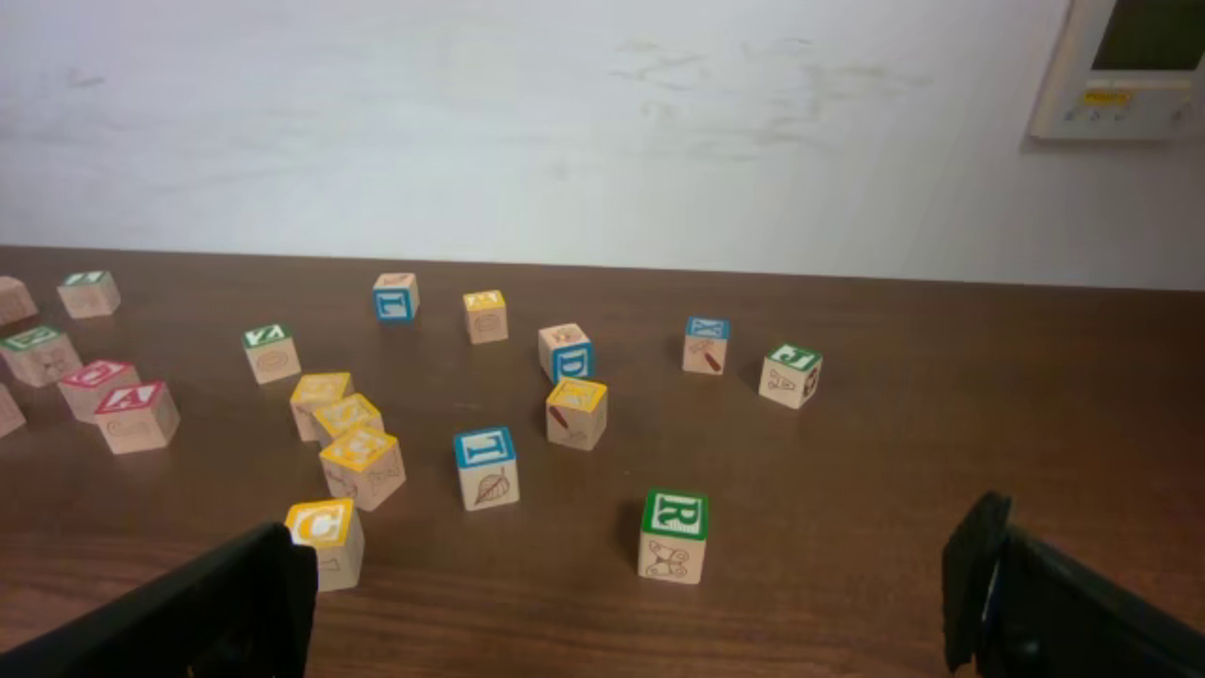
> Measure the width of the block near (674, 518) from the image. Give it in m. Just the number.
0.029
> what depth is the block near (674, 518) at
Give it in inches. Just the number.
11.3
